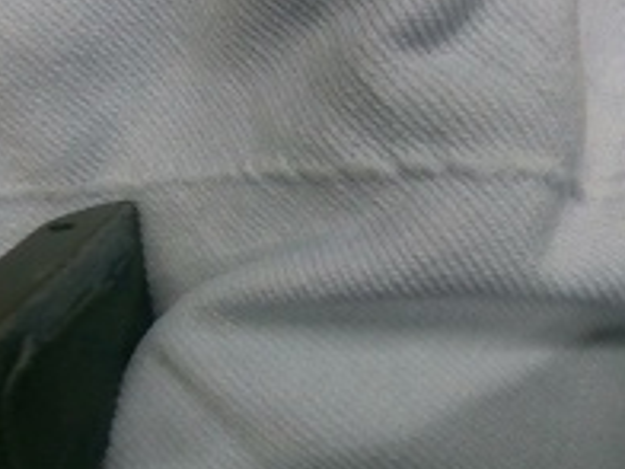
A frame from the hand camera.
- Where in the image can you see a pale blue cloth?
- (412, 279)
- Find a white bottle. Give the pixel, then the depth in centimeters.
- can't see any white bottle
